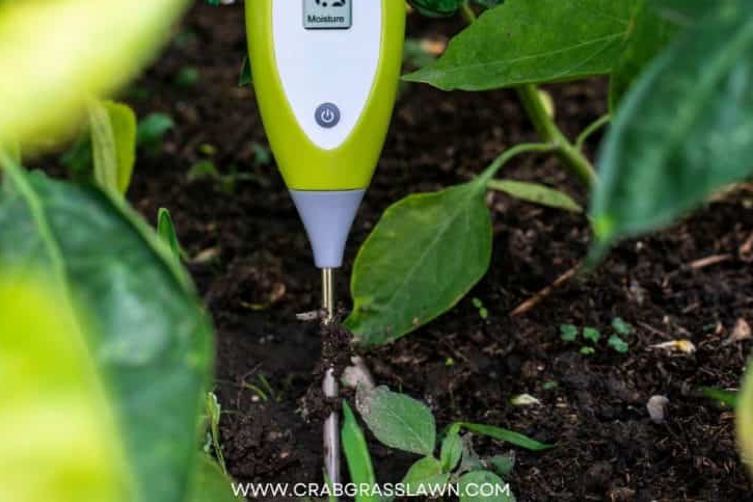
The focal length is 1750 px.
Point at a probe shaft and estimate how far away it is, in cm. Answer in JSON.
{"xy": [330, 394], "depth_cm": 59.6}
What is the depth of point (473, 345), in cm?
67.6
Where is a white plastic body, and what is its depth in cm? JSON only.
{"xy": [318, 48], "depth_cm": 59.2}
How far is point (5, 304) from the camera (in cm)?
38.9
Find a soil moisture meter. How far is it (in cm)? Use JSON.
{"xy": [322, 62], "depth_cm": 59.2}
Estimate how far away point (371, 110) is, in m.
0.595
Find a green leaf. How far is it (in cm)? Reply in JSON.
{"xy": [544, 30], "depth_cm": 57.1}
